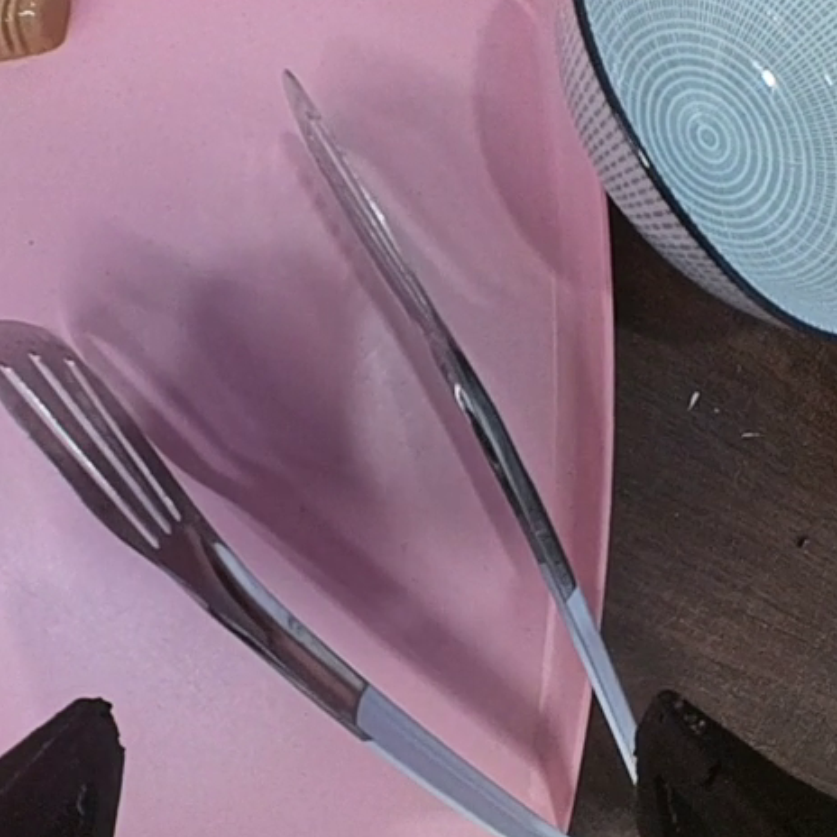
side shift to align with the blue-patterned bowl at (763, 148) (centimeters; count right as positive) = 10.0
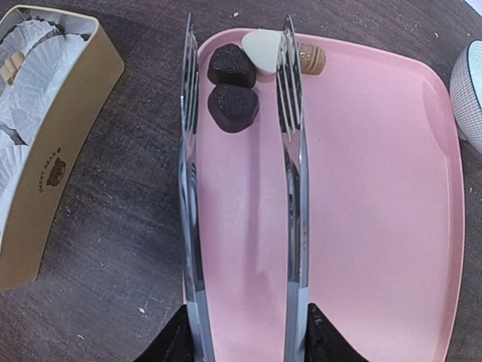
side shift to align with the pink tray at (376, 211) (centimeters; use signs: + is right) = 9.2
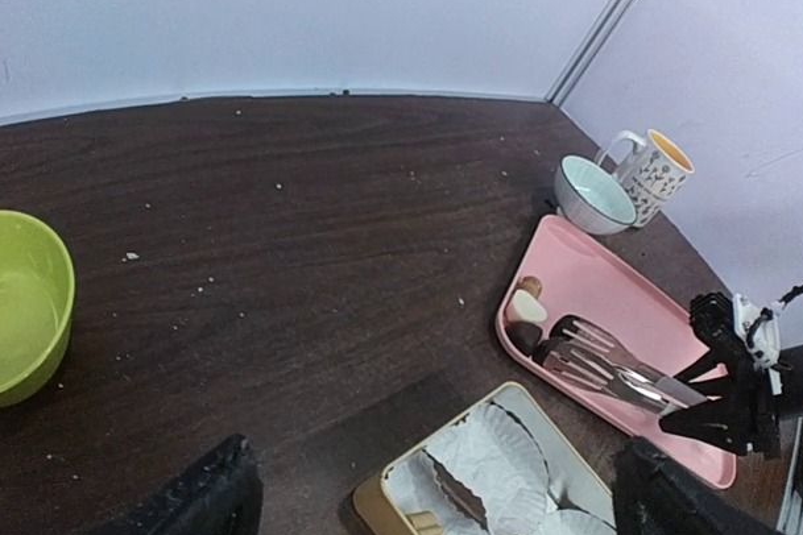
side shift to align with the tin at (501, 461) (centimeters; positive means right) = 4.2
